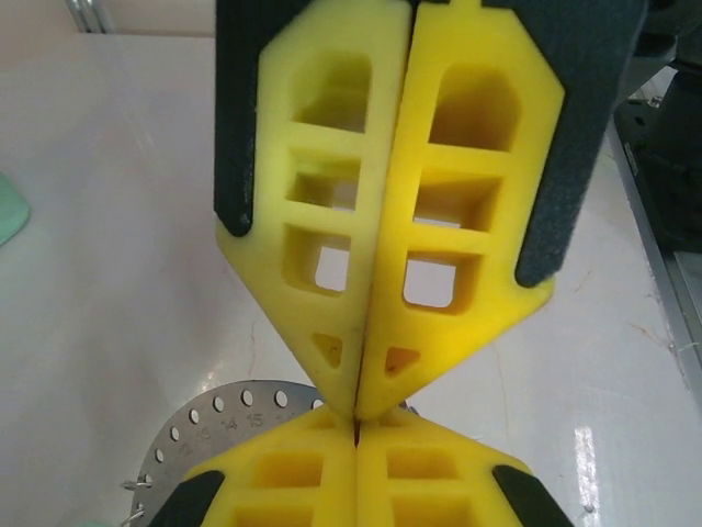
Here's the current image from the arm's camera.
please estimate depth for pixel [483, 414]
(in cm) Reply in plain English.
The depth of pixel [483, 414] is 20.6 centimeters.
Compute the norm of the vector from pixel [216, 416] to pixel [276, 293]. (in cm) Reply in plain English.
Between pixel [216, 416] and pixel [276, 293], the distance is 8.0 centimeters.
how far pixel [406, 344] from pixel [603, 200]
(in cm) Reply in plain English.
The vector from pixel [406, 344] to pixel [603, 200] has a length of 30.9 centimeters.
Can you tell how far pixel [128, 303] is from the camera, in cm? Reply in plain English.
Pixel [128, 303] appears at a camera distance of 26.5 centimeters.
